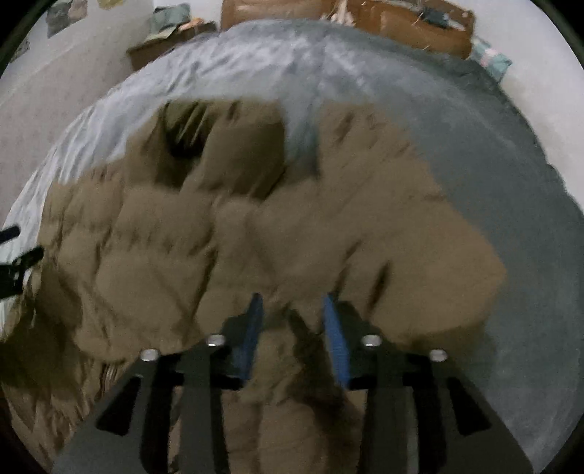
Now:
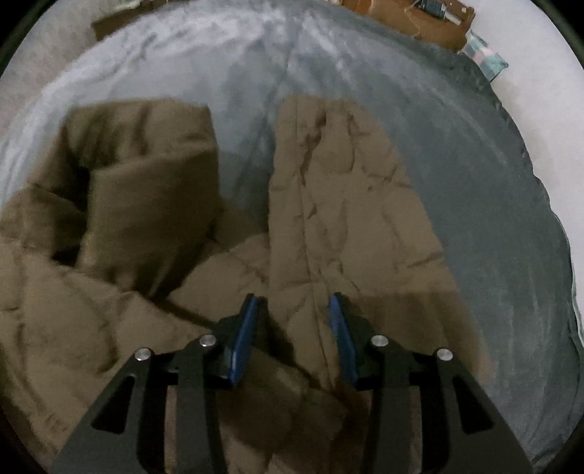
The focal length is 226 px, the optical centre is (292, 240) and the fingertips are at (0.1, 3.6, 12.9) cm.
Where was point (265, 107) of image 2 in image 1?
[306, 115]
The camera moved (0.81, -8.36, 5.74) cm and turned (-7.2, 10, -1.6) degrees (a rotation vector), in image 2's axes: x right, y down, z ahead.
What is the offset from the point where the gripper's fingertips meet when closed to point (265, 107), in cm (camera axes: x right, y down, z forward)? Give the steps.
Match in image 1: (306, 115)
Lens distortion: too large to triangulate
Estimated depth ≈ 25.2 cm
Right of the camera ≈ -3.4 cm
Down from the camera ≈ -17.0 cm
Offset = (right, down, depth) - fingertips = (-3.4, -17.0, 25.2) - (0.1, 3.6, 12.9) = (-3.5, -20.6, 12.3) cm
Between the fingers? no
